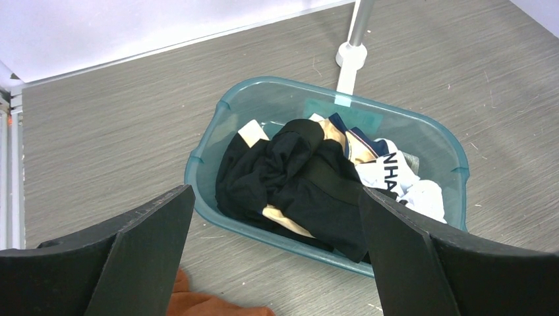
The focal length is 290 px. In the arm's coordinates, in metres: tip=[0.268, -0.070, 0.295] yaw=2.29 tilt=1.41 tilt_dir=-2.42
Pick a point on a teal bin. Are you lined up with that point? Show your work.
Teal bin: pixel (270, 100)
Spot straight below the gripper: (273, 278)
Gap right in the picture: about -0.009 m
Gap up in the picture: about 0.266 m
Picture right, in the arm's axes = (cos(yaw), sin(yaw)) = (cos(2.29), sin(2.29)) = (-0.659, 0.752)
Picture up, in the arm's axes = (-sin(yaw), cos(yaw)) = (-0.752, -0.659)
Move = gap right * picture right + gap up * picture up = -0.009 * (-0.659, 0.752) + 0.266 * (-0.752, -0.659) = (-0.194, -0.182) m
New position = tip + move = (0.268, -0.070) + (-0.194, -0.182) = (0.074, -0.252) m
Length of the move = sqrt((-0.194)^2 + (-0.182)^2) = 0.266 m
Lined up (within 0.02 m)? 0.266 >= 0.02, so no
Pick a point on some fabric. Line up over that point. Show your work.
Fabric: pixel (189, 303)
Spot straight below the gripper: (273, 278)
Gap right in the picture: about -0.104 m
Gap up in the picture: about -0.034 m
Picture right, in the arm's axes = (cos(yaw), sin(yaw)) = (cos(2.29), sin(2.29)) = (-0.659, 0.752)
Picture up, in the arm's axes = (-sin(yaw), cos(yaw)) = (-0.752, -0.659)
Move = gap right * picture right + gap up * picture up = -0.104 * (-0.659, 0.752) + (-0.034) * (-0.752, -0.659) = (0.094, -0.056) m
New position = tip + move = (0.268, -0.070) + (0.094, -0.056) = (0.362, -0.126) m
Length of the move = sqrt(0.094^2 + (-0.056)^2) = 0.109 m
Already lined up (within 0.02 m)? 0.109 >= 0.02, so no
